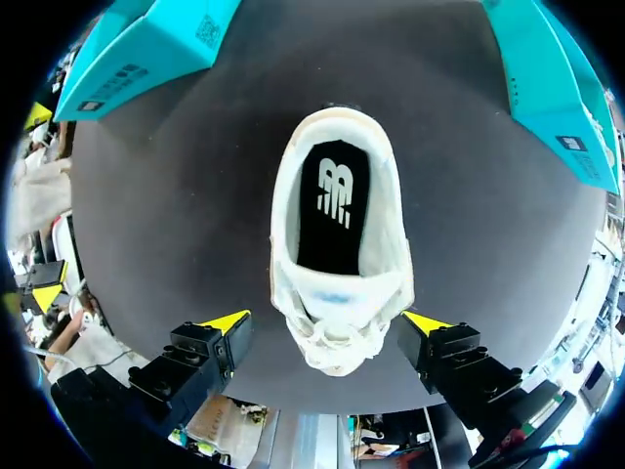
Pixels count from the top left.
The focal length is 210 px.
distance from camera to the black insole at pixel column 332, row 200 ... 0.171m
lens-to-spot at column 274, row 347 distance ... 0.283m
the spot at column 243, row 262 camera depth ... 0.239m
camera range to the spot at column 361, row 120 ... 0.087m
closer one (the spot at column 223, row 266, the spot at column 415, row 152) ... the spot at column 415, row 152
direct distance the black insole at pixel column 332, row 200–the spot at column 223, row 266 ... 0.169m
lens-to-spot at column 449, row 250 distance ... 0.227m
